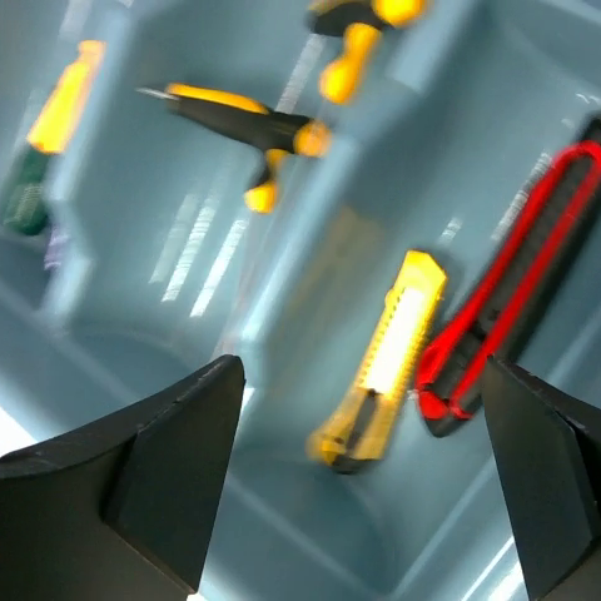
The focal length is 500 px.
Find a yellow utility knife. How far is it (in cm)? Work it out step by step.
Position in the image: (382, 356)
Endpoints: (335, 467), (441, 267)
Size in the image = sqrt((441 - 335)^2 + (467 - 267)^2) = 226 px
Physical size ≈ 11.9 cm
Depth = focal length * physical size / size in the image = 500 * 11.9 / 226 = 26.3 cm
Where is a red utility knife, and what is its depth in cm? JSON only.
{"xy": [513, 288], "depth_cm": 21.8}
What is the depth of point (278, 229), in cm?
19.9
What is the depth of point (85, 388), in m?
0.25
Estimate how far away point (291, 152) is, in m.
0.24
